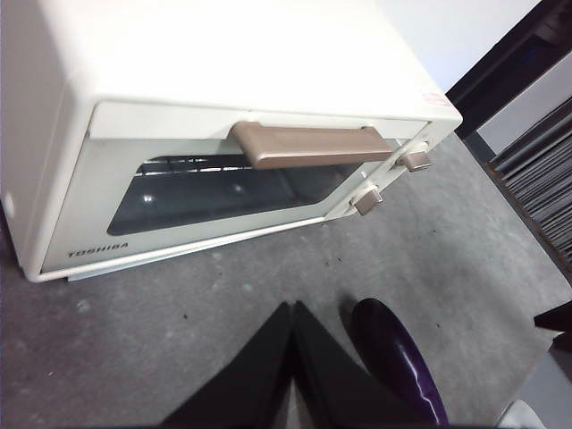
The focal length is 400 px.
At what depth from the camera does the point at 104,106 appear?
0.566ft

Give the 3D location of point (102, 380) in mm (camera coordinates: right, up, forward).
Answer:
(-137, -119, 293)

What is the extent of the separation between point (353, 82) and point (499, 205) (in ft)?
2.501

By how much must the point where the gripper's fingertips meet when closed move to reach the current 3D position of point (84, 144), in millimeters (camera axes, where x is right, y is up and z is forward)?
(-97, 62, 66)

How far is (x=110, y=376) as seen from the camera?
0.975 ft

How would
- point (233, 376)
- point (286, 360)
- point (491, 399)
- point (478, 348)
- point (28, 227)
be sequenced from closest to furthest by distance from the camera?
point (233, 376) → point (286, 360) → point (28, 227) → point (491, 399) → point (478, 348)

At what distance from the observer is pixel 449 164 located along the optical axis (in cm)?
89.9

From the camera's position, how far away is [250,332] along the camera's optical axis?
38.3cm

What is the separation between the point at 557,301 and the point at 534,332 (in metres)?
0.173

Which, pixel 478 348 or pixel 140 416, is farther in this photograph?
pixel 478 348

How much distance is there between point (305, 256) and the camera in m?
0.482

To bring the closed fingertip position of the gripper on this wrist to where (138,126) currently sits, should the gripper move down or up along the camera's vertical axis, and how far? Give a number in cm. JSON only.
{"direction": "up", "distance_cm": 7.1}

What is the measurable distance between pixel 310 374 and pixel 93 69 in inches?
5.96

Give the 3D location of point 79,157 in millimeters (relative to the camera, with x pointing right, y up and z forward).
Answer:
(-102, 27, 196)

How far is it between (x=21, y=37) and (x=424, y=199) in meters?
0.651

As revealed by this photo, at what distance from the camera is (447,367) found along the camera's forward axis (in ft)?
1.681

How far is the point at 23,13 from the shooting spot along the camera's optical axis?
205mm

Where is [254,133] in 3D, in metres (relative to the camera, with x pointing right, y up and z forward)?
(-0.021, 0.045, 0.225)

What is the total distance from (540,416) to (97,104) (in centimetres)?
66.7

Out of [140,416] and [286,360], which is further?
[140,416]

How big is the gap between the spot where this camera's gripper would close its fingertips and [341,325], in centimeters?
34.8

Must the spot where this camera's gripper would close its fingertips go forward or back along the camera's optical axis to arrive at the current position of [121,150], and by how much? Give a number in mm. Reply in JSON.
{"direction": "forward", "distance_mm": 81}

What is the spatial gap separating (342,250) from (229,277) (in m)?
0.179

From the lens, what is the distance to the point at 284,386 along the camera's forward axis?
0.332ft

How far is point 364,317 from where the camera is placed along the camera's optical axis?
0.442 metres

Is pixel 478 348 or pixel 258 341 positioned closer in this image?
pixel 258 341

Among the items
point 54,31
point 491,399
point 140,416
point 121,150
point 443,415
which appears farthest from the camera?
point 491,399
